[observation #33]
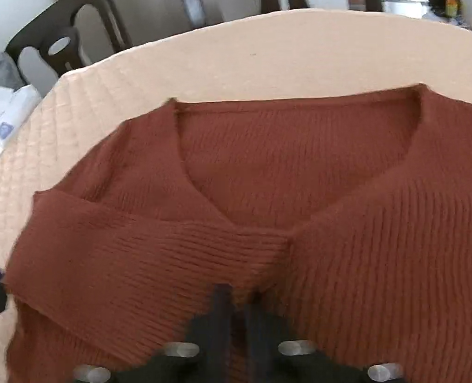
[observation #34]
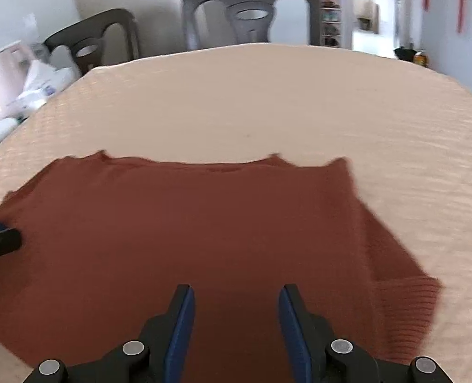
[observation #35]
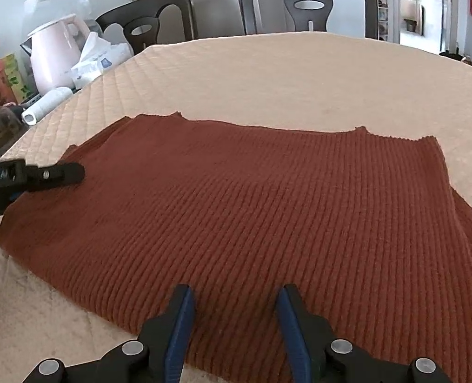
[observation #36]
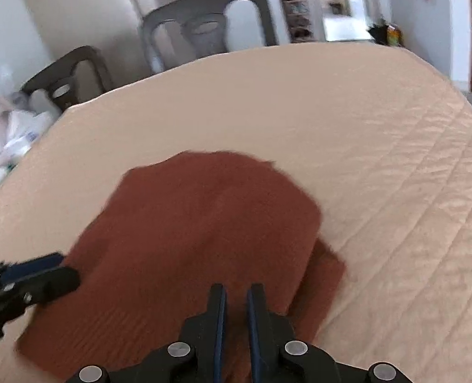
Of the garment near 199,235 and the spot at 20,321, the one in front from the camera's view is the garment near 199,235.
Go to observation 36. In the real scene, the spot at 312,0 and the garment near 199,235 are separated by 315.4 cm, point to point.
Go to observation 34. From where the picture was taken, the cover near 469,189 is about 19.2 cm away.
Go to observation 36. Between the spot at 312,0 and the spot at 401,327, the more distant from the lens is the spot at 312,0.
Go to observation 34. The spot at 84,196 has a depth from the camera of 22.4 cm.
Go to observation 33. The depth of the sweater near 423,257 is 10.1 cm.
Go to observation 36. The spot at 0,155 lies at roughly 57.8 cm from the camera.
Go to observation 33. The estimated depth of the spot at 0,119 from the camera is 36.2 cm.
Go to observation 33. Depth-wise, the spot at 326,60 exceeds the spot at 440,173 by 10.6 cm.
